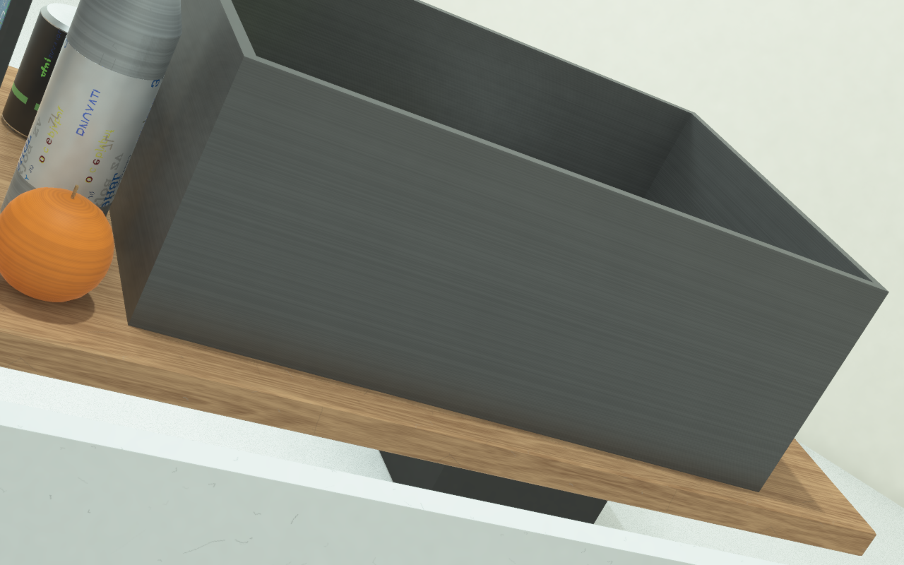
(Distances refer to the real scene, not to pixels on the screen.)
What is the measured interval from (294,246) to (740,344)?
1.321ft

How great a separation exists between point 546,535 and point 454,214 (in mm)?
342

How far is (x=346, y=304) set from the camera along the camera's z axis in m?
1.07

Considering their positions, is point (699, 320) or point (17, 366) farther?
point (699, 320)

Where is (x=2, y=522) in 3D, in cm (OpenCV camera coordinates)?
(-21.0, 11.2, 66.0)

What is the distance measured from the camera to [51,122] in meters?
1.04

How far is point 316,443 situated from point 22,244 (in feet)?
6.48

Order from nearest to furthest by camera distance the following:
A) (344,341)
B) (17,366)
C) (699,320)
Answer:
(17,366) → (344,341) → (699,320)

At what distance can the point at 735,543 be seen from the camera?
133.54 inches

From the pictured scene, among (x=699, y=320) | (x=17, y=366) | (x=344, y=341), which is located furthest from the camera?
(x=699, y=320)

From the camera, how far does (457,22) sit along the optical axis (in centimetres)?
140.4

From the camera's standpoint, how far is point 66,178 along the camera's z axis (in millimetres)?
1052

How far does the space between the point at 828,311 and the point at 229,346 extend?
510 millimetres

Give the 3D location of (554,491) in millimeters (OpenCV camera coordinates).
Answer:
(208, 422, 2856)

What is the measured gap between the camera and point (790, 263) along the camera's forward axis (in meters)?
1.17

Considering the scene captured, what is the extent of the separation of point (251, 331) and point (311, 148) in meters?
0.15

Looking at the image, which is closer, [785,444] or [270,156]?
[270,156]

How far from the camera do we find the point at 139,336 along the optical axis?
1018mm

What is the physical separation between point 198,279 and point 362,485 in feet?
1.11

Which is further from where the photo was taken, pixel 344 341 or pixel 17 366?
pixel 344 341

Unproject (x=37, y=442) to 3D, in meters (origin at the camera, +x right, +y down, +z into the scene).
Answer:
(-0.189, 0.073, 0.644)

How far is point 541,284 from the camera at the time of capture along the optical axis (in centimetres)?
110.8

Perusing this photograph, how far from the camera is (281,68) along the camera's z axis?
96.5cm
